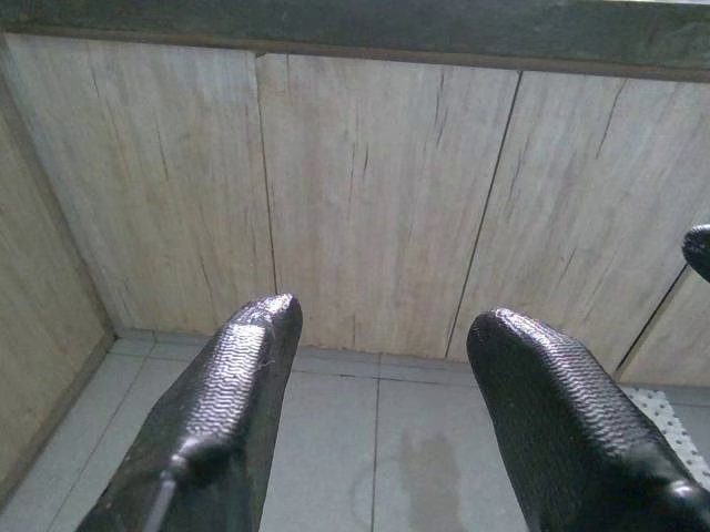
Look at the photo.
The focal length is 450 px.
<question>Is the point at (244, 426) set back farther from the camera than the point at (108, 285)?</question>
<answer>no</answer>
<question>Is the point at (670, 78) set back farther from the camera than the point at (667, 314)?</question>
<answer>no</answer>
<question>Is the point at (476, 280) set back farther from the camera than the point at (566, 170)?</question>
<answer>yes</answer>
